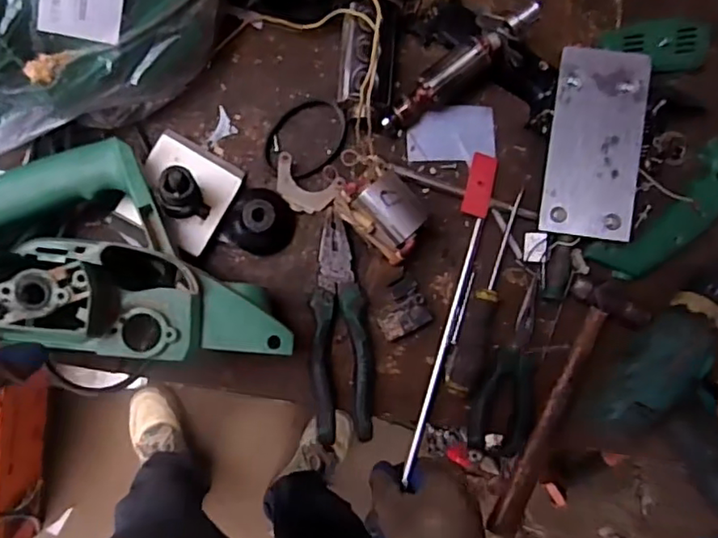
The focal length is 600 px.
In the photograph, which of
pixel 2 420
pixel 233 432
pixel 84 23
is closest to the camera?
pixel 84 23

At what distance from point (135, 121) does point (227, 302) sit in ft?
0.607

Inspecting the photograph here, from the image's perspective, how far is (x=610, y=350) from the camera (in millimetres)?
537

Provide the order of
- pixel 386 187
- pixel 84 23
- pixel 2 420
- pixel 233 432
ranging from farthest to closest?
1. pixel 233 432
2. pixel 2 420
3. pixel 386 187
4. pixel 84 23

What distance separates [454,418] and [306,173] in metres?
0.251

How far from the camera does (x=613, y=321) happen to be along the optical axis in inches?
22.27

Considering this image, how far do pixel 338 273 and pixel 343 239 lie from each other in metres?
0.030

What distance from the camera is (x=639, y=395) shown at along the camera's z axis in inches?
20.18

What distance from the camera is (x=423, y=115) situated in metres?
0.531

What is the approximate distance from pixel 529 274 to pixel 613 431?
0.493ft

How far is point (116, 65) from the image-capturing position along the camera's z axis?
1.404 ft

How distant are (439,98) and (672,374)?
30.2 centimetres

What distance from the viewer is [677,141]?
1.940ft

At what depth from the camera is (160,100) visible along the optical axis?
492 millimetres

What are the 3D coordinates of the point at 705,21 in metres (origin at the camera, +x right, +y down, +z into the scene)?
(0.330, -0.236, 0.598)

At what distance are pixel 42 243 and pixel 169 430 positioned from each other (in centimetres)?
89.5

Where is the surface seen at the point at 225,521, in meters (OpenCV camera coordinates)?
(-0.273, 0.518, 1.205)

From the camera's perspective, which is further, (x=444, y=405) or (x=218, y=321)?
(x=444, y=405)

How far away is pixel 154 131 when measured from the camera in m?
0.499

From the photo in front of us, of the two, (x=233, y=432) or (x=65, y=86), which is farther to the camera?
(x=233, y=432)

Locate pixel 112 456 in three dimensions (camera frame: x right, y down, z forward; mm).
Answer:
(-527, 401, 1250)

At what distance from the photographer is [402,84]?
0.544 m

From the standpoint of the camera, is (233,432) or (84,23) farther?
(233,432)
